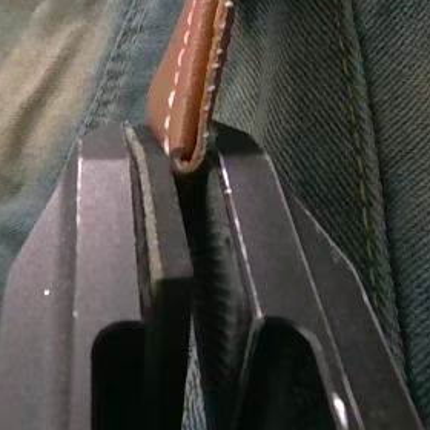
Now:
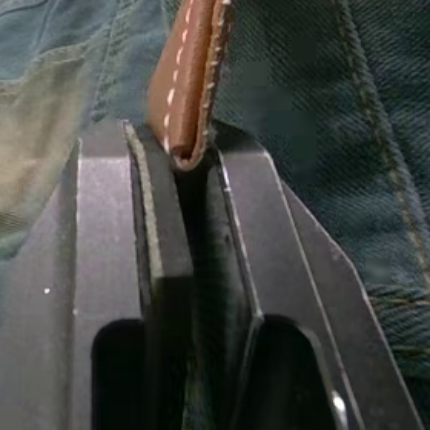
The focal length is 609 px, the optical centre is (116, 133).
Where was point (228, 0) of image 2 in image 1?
on the gripper
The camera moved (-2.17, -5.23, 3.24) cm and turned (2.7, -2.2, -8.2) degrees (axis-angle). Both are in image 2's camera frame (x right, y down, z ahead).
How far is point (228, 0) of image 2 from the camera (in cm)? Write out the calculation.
In image 1: it moves with the camera, so can't triangulate
Depth by eye ≈ 7.7 cm
